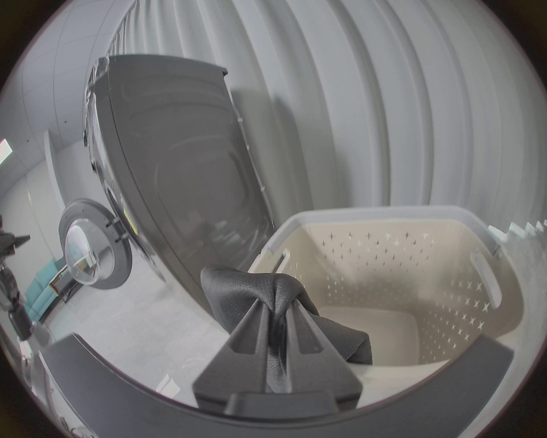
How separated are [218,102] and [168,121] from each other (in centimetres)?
19.2

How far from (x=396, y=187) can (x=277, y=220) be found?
1.691 ft

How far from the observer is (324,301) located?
446mm

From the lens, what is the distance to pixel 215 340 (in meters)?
0.436

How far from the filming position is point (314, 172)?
1.871ft

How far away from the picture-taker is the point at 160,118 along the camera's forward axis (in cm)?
22.9

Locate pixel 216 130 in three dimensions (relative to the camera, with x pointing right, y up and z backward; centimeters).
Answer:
(-16.1, 25.1, -36.8)

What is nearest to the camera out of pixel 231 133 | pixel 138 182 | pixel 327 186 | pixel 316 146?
pixel 138 182

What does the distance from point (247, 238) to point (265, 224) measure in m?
0.113

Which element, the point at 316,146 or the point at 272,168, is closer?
the point at 316,146

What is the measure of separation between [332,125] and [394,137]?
9.30 inches

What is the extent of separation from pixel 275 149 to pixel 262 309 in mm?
650

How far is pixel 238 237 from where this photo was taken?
0.442 meters

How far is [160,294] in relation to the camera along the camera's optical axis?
733 mm

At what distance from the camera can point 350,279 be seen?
359 mm

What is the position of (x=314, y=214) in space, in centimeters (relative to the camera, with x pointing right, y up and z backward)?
(9.2, 1.0, -32.9)

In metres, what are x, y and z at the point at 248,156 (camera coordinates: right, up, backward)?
(-0.088, 0.220, -0.493)

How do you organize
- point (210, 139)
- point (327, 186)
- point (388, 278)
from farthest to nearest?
point (327, 186) > point (210, 139) > point (388, 278)

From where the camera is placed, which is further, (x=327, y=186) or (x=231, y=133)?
(x=327, y=186)

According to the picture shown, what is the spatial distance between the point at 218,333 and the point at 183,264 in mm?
386

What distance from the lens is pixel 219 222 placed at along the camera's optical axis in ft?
1.247

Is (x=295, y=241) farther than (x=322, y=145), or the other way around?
(x=322, y=145)

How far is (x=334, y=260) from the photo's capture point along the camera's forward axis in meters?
0.353
